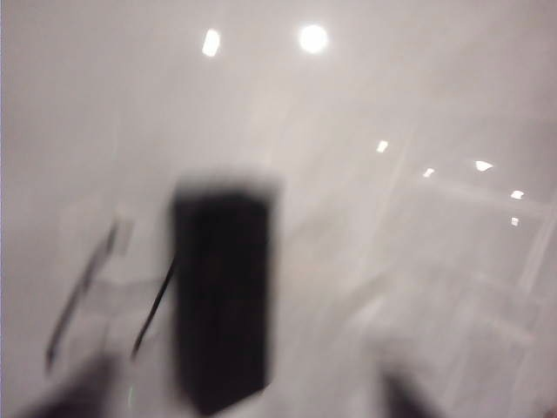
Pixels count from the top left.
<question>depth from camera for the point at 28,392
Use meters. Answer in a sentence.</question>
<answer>The camera sees the point at 28,392 at a depth of 0.196 meters.</answer>
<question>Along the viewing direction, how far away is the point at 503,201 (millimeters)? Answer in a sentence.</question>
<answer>The point at 503,201 appears at a camera distance of 355 millimeters.</answer>
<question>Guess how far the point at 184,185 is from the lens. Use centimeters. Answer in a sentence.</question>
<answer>Measured from the camera, the point at 184,185 is 22.2 centimeters away.</answer>
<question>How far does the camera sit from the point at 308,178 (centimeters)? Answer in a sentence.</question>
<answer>The range from the camera to the point at 308,178 is 26.6 centimeters.</answer>
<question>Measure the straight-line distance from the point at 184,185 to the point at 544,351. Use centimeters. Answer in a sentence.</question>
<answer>The actual distance between the point at 184,185 and the point at 544,351 is close to 36.3 centimeters.</answer>
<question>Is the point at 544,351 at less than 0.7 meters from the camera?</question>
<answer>yes</answer>
